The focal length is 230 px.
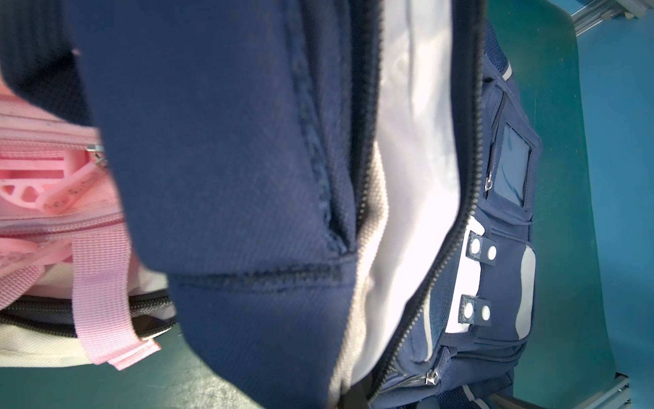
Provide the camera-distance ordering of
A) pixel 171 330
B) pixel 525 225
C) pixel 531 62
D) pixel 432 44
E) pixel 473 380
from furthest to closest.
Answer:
pixel 531 62, pixel 525 225, pixel 473 380, pixel 171 330, pixel 432 44

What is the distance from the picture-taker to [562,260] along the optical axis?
38.6cm

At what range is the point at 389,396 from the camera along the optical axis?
0.612 ft

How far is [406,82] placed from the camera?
0.064 metres

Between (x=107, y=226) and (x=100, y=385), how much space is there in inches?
4.62

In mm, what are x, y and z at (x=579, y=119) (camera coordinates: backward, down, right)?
(-434, -164, 486)

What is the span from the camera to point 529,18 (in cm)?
39.1

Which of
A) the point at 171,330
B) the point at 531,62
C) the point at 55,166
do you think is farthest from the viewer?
the point at 531,62

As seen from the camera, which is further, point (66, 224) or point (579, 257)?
point (579, 257)

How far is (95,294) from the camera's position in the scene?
12.1 cm

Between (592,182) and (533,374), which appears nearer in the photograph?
(533,374)

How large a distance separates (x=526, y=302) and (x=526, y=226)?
0.322 ft

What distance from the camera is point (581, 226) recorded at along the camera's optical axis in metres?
0.415

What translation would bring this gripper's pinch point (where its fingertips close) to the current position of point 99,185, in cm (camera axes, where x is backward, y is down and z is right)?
(-2.6, -6.3, -11.9)

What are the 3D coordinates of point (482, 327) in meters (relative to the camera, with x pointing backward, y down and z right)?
(-0.252, 0.119, 0.174)

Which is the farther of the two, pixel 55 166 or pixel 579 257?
pixel 579 257

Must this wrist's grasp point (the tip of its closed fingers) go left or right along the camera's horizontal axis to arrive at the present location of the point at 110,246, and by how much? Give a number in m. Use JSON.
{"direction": "left", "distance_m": 0.117}

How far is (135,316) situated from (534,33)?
0.640 m

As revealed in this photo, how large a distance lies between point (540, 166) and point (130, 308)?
1.777 feet

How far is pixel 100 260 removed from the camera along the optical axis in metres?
0.123

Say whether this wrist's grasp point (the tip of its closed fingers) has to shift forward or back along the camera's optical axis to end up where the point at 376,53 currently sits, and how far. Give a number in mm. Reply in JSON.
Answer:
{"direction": "back", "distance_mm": 38}

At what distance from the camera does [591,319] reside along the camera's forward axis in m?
0.411

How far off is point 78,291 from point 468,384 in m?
0.336

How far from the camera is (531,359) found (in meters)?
0.341

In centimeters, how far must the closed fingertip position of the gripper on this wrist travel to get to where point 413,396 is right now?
16.0

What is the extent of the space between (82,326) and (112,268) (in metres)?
0.029

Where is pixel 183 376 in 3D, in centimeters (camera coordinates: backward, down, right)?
(-17.7, 11.9, -10.9)
